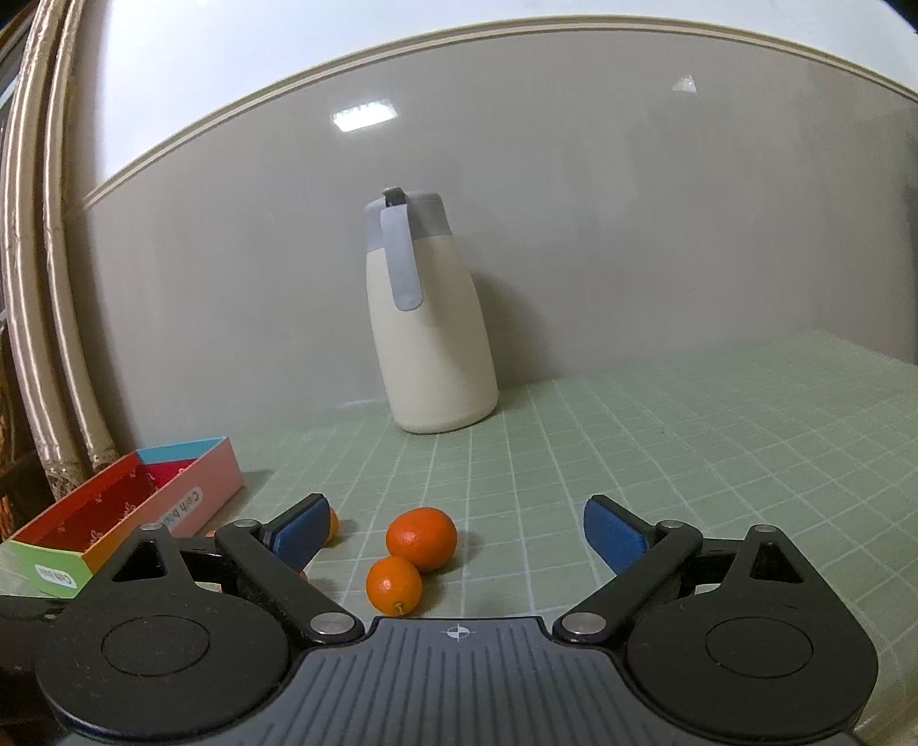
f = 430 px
width of the white thermos jug at pixel x=425, y=309? [millimetres] Roughly is fine. -> 117
What's the span of the white thermos jug at pixel x=425, y=309 along its longest direction? [millimetres] Roughly is fine. -> 262
